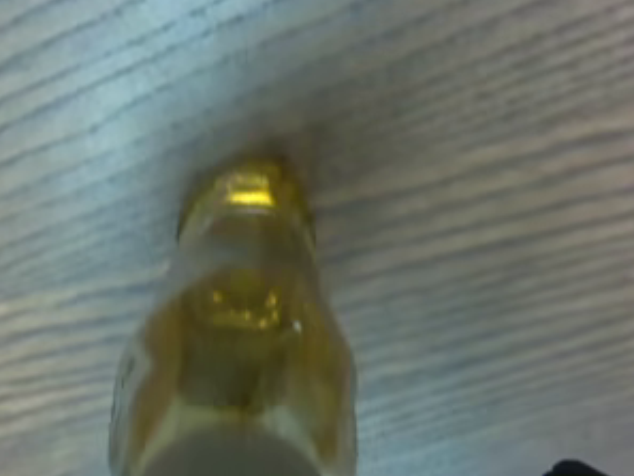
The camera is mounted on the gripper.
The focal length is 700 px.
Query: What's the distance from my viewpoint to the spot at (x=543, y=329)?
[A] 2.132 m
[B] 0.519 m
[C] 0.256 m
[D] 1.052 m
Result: C
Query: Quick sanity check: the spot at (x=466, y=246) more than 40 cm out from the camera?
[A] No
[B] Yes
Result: A
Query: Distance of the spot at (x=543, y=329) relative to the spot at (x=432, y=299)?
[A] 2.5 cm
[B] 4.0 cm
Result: B
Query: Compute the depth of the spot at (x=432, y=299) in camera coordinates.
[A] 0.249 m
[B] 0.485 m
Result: A
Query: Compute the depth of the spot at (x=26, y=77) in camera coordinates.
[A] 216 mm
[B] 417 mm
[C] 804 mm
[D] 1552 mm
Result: A
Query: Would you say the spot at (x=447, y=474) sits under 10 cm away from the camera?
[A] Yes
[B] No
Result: B
